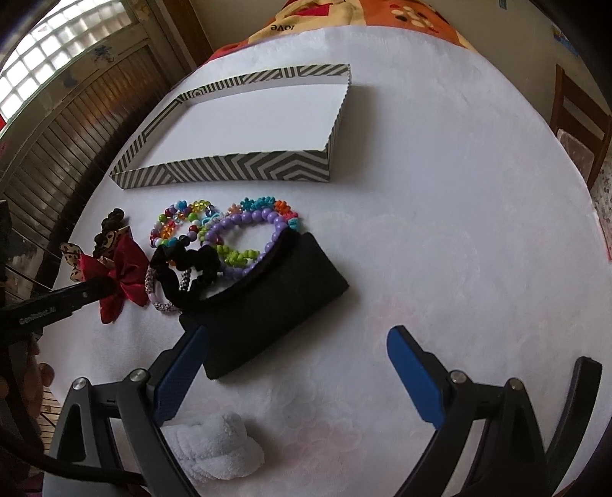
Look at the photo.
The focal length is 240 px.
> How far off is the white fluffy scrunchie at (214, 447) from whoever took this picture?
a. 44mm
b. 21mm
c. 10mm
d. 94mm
d.
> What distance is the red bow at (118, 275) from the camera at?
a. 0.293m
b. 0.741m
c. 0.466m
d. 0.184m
d.
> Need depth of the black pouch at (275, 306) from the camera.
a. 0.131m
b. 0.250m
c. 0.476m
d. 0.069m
a.
